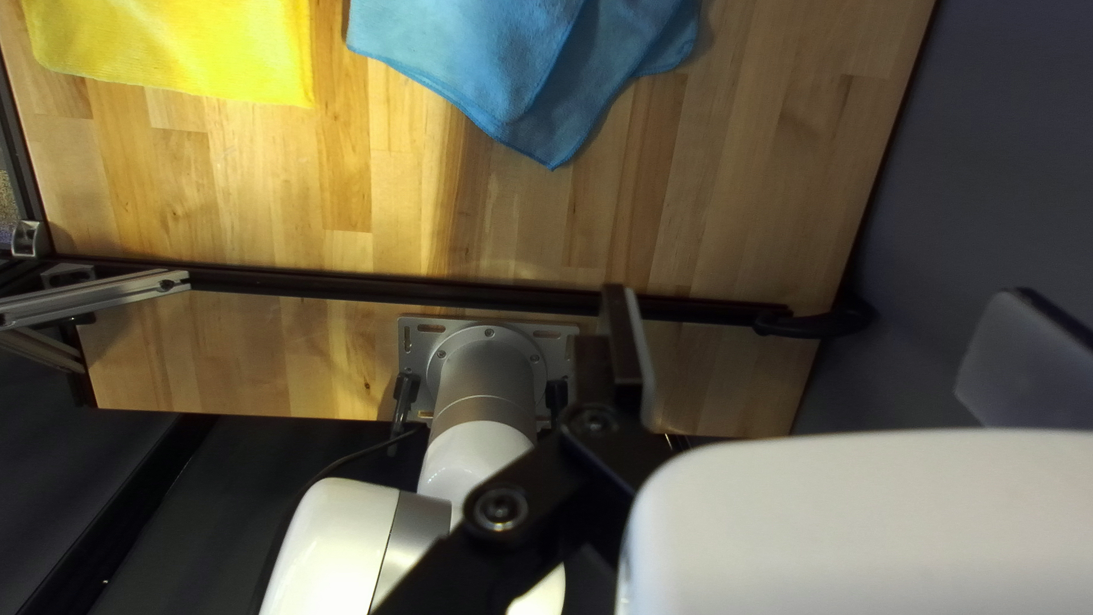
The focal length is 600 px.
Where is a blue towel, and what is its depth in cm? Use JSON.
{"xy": [529, 60], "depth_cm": 49.2}
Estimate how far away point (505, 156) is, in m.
0.548
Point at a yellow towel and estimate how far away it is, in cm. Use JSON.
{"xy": [210, 48], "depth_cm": 48.9}
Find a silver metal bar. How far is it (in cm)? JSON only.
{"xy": [32, 308], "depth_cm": 47.3}
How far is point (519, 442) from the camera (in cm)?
47.1
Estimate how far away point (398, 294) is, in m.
0.583
